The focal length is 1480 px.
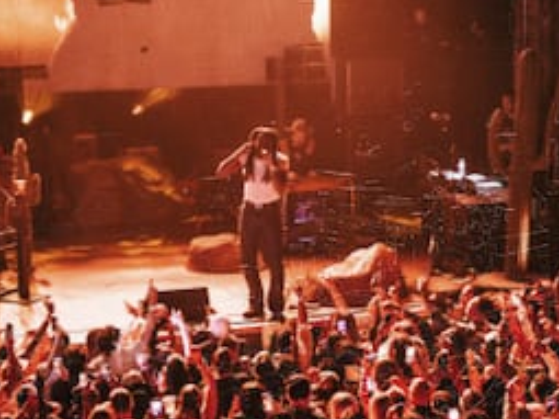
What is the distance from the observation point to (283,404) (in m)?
9.11

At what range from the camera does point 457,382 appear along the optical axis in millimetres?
9742

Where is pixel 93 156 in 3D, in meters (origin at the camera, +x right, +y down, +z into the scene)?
(-2.41, -0.68, 19.26)

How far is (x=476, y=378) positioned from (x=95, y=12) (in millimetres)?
10901

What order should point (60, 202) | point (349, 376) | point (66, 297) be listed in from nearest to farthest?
point (349, 376) → point (66, 297) → point (60, 202)

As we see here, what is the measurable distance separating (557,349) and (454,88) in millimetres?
10042

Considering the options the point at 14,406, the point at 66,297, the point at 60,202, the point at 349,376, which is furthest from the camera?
the point at 60,202

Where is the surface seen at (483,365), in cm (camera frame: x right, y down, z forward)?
(138, 105, 1001)

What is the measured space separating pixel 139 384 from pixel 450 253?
23.7ft

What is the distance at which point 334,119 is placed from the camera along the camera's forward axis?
1990 cm

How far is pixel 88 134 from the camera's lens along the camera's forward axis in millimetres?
19339

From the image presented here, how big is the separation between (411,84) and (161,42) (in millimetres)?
3428

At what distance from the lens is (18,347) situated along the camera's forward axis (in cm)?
1251

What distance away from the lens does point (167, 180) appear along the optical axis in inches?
759

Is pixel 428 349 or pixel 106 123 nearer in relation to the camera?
pixel 428 349

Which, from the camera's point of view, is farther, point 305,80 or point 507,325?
point 305,80

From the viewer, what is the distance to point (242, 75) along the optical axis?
19675 millimetres

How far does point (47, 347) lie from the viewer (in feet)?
35.8

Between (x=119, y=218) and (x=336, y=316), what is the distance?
7.29m

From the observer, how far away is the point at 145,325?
10866mm

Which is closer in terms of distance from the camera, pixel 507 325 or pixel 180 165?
pixel 507 325

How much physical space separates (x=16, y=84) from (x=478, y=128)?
6240mm

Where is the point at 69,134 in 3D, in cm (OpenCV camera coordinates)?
(-273, -97, 1933)
